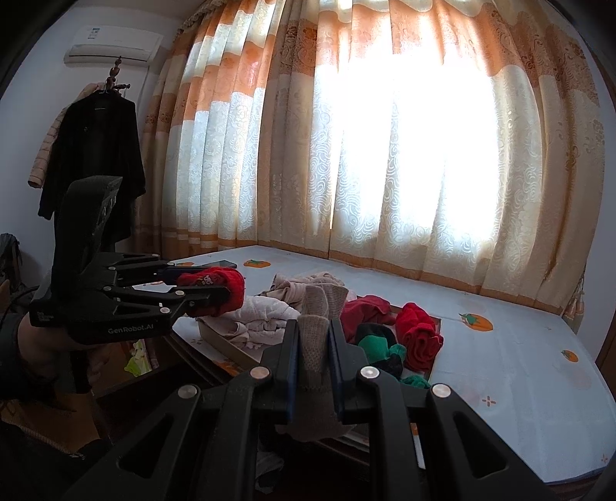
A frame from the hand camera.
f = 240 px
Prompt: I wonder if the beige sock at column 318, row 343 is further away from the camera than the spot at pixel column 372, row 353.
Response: no

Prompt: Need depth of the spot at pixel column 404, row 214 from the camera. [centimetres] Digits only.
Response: 64.9

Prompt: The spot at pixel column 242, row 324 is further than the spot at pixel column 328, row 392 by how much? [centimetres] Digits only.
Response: 20.3

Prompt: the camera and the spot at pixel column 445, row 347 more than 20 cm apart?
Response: yes

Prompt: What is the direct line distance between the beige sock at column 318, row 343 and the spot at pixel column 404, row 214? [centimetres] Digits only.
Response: 64.1

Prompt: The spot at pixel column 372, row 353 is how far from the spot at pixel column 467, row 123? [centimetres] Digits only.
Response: 69.2

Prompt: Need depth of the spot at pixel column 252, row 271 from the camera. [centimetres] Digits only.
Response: 62.7

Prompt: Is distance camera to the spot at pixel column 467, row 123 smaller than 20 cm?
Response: no

